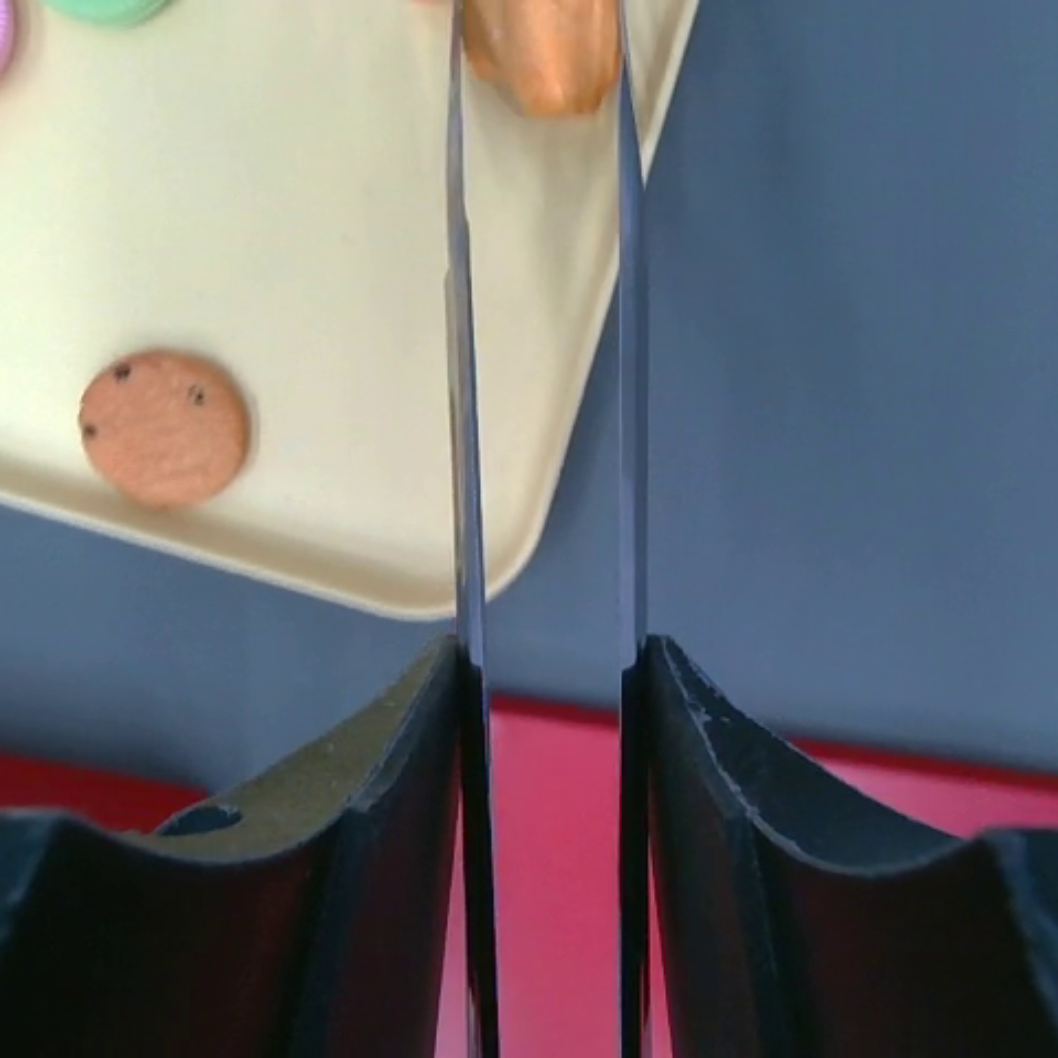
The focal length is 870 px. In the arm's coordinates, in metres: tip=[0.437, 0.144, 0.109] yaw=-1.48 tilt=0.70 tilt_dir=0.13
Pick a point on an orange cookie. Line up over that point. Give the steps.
Orange cookie: pixel (164, 417)
Where the gripper would land: (572, 555)
Gap right in the image: about -0.106 m
Gap up in the image: about 0.037 m
Image right, in the arm's axes = (cos(yaw), sin(yaw)) = (cos(-1.48), sin(-1.48)) = (0.091, -0.996)
Image up, in the arm's axes = (-sin(yaw), cos(yaw)) = (0.996, 0.091)
Move = gap right * image right + gap up * image up = -0.106 * (0.091, -0.996) + 0.037 * (0.996, 0.091) = (0.027, 0.109) m
Target = tip + move = (0.437, 0.144) + (0.027, 0.109) = (0.464, 0.253) m
Length of the move = sqrt(0.027^2 + 0.109^2) = 0.112 m
Already lined up (within 0.02 m)? 0.112 >= 0.02, so no
